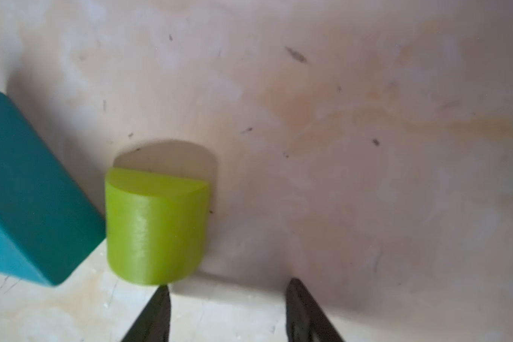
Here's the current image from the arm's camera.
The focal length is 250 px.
What's the straight-line gap from fingertip to the lime-green stub?
(1) 67 millimeters
(2) 42 millimeters
(3) 171 millimeters
(4) 107 millimeters
2
